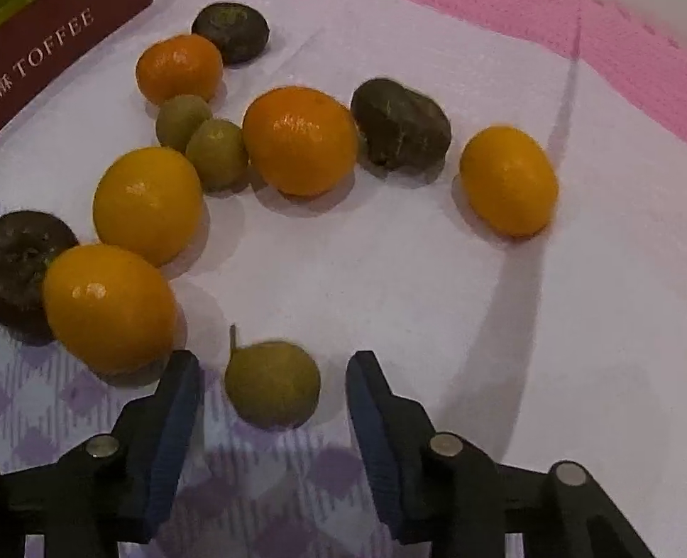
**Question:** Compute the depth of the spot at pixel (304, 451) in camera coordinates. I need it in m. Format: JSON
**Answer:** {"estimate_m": 0.120}

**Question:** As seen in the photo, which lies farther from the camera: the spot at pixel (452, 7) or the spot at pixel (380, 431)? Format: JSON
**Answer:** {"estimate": "spot at pixel (452, 7)"}

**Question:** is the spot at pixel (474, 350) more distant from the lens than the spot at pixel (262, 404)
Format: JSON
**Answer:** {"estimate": true}

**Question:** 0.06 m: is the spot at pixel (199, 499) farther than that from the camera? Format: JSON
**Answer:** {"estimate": true}

